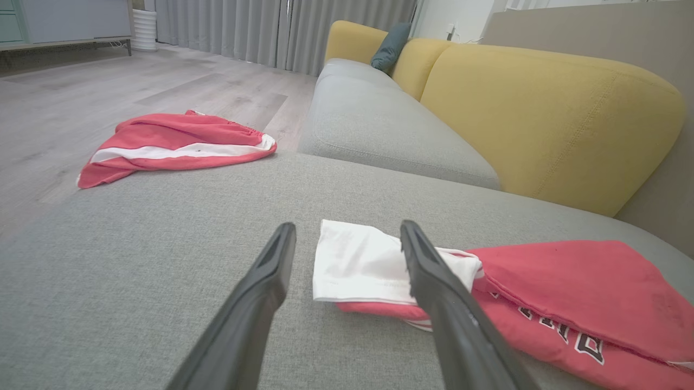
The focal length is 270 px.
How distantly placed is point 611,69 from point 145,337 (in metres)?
0.933

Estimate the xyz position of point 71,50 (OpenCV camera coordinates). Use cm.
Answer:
(-235.0, -133.2, 210.0)

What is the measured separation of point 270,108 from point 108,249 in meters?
1.886

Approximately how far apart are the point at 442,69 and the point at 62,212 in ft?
5.097

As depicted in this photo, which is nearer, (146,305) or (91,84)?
(146,305)

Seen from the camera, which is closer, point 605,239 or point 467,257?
point 467,257

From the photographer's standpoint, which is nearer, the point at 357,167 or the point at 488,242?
the point at 488,242

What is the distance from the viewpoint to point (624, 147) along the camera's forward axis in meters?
0.595

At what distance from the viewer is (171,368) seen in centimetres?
16.2

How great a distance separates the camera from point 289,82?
9.438ft

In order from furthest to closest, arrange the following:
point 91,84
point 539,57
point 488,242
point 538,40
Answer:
point 91,84
point 538,40
point 539,57
point 488,242

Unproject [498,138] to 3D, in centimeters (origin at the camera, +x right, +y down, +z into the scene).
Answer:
(48.5, -21.6, 83.8)

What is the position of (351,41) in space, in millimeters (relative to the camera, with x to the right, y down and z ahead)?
(40, -1598, 2544)

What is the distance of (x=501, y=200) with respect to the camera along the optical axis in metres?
0.465

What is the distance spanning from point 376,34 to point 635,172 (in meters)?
2.458

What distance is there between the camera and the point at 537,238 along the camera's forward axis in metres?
0.367

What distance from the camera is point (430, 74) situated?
152.8cm

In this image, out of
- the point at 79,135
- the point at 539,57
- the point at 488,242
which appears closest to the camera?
the point at 488,242

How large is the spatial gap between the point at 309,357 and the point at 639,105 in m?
0.838

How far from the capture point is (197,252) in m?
0.234

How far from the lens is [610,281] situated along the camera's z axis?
0.984ft

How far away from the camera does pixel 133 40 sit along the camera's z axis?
2.510 m

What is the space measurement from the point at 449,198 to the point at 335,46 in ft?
8.851
